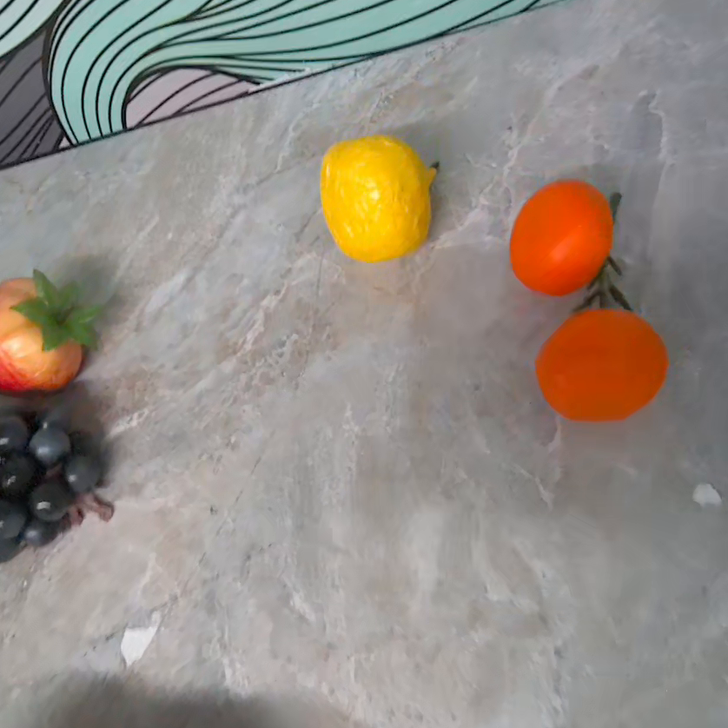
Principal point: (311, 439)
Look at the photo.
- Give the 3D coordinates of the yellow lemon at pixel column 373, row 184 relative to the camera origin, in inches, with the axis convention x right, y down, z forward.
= (0.5, -4.0, 9.8)
